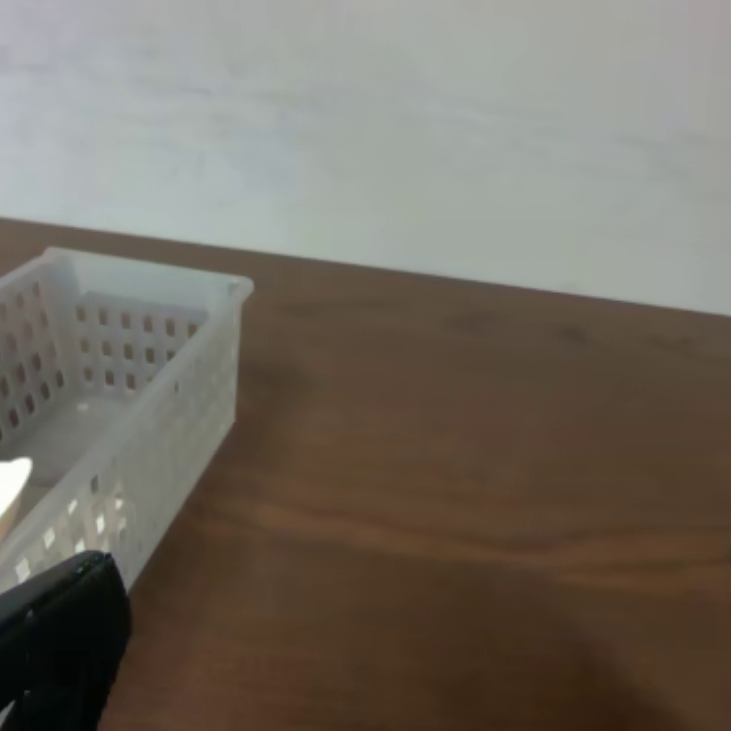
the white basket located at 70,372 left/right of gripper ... left
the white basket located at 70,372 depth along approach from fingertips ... 28.1 centimetres
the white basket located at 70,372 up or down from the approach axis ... down
